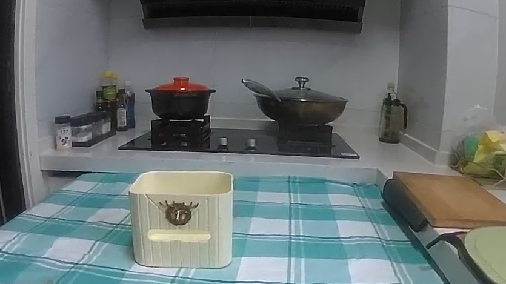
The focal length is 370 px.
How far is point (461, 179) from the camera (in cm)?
81.9
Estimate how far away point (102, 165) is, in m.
1.03
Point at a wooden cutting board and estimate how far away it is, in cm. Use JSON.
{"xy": [450, 200], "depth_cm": 66.6}
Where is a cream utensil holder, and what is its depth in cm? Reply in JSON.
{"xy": [181, 211], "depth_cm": 53.9}
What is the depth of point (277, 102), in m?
1.14
